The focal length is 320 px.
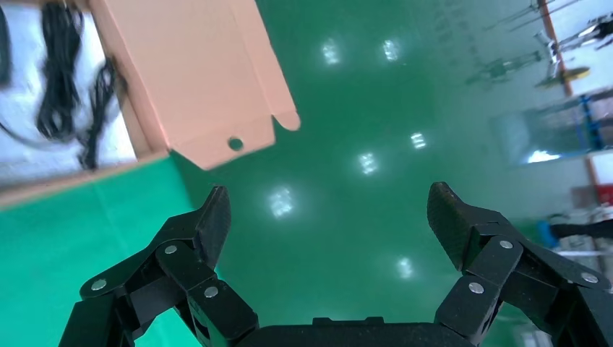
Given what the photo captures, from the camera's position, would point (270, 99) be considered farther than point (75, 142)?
Yes

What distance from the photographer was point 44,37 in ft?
1.28

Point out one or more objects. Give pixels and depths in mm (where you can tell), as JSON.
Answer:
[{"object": "cable", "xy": [61, 65]}, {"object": "lid", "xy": [195, 80], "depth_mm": 457}]

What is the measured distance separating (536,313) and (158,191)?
0.45 m

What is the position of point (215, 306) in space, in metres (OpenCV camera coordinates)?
(-0.023, 0.033, 0.079)

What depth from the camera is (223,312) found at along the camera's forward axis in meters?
0.08

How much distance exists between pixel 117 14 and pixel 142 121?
139mm

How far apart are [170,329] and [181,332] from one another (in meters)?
0.01

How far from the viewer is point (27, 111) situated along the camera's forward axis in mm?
367

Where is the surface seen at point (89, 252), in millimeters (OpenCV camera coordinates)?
(-268, 93, 383)

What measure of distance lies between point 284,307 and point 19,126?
0.46m

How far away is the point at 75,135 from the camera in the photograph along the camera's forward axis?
1.287ft

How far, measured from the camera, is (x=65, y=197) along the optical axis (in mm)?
376

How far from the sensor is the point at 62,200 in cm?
37.4

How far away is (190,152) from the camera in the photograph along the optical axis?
0.43 meters

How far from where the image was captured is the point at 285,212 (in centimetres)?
60.0

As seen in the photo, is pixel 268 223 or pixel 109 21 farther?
pixel 268 223

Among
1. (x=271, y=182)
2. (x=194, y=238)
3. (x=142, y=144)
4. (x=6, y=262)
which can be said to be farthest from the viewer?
(x=271, y=182)
